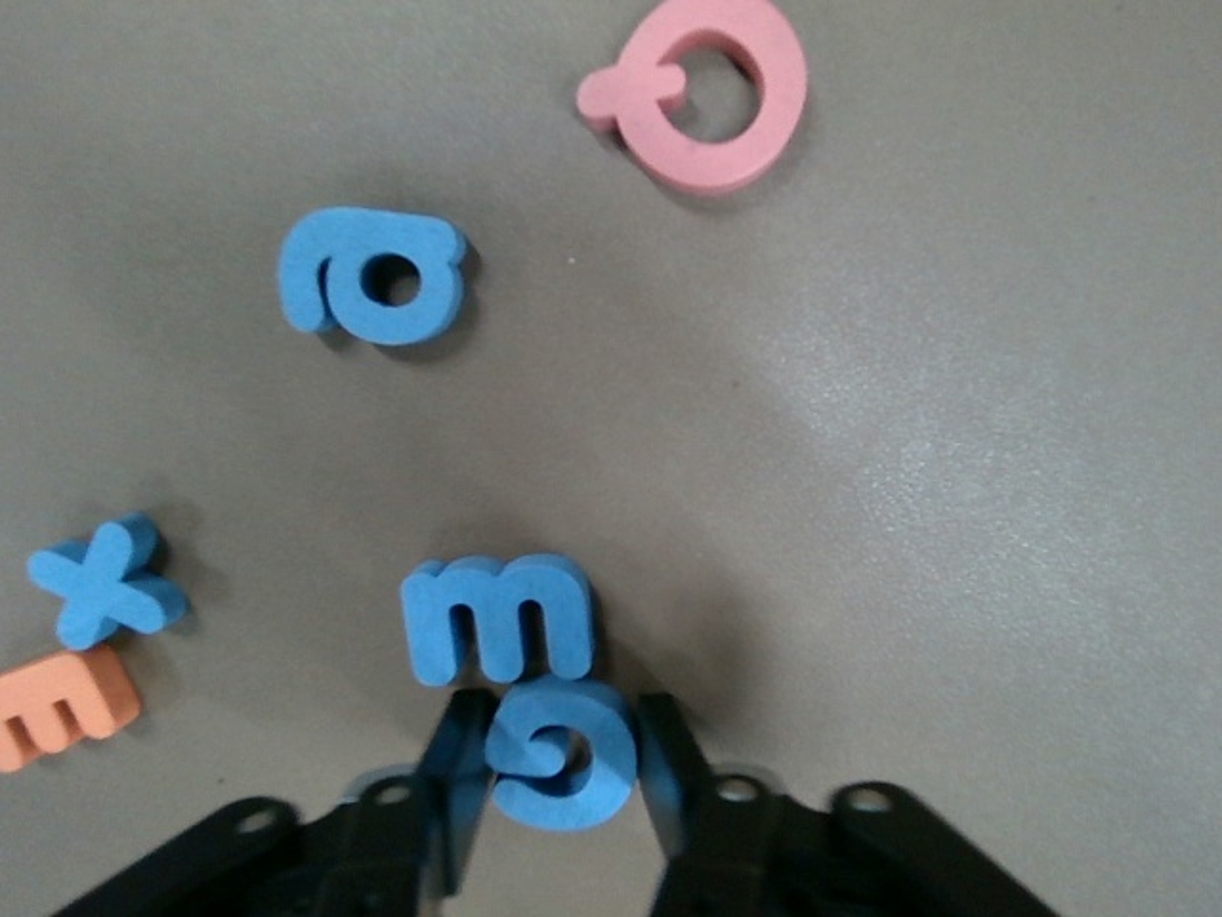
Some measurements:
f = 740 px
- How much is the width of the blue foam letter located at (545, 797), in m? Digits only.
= 0.030
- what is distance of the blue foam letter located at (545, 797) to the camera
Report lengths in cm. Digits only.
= 14.8
